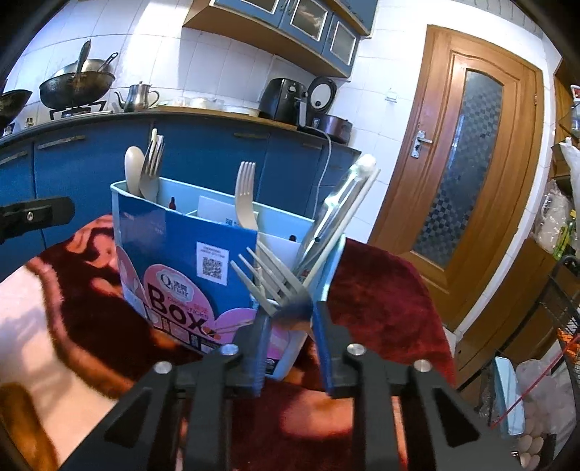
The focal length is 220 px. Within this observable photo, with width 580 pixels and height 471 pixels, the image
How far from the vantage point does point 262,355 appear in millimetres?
78

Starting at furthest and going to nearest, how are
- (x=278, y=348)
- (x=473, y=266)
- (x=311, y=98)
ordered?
1. (x=311, y=98)
2. (x=473, y=266)
3. (x=278, y=348)

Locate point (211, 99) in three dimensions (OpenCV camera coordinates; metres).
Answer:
(-0.429, -0.830, 0.944)

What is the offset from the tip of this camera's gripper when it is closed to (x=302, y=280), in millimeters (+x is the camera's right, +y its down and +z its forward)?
(8, -14, 40)

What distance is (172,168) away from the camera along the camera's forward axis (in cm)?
58.7

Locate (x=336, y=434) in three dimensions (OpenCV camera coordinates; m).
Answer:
(0.034, 0.134, 0.119)

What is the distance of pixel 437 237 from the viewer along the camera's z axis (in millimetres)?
1124

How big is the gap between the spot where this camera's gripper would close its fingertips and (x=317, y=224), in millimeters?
67

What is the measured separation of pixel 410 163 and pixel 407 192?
0.18 m

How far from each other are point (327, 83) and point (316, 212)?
2.975 feet

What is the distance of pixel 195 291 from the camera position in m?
0.13

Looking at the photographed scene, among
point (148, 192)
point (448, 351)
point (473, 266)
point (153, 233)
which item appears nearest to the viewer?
point (153, 233)

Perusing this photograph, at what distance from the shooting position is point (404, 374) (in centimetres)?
6.5

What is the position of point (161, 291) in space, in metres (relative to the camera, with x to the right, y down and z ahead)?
(-0.090, 0.028, 0.135)

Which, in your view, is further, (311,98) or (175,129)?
(311,98)

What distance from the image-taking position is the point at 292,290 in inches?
4.43

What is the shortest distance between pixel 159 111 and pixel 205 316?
0.61 metres

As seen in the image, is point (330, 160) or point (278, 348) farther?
point (330, 160)

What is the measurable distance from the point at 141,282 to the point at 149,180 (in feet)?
0.32

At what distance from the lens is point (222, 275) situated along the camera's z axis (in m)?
0.12

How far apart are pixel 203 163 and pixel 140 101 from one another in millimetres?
498

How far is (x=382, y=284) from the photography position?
316 mm

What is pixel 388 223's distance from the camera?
1.31 meters

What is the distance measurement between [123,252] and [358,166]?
0.626 ft

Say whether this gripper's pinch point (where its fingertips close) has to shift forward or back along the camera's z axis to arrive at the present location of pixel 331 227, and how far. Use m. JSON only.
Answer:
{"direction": "forward", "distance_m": 0.027}

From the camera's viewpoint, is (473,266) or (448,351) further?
(473,266)

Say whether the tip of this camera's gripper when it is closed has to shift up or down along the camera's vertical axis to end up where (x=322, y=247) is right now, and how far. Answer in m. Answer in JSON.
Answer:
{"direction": "up", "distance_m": 0.040}
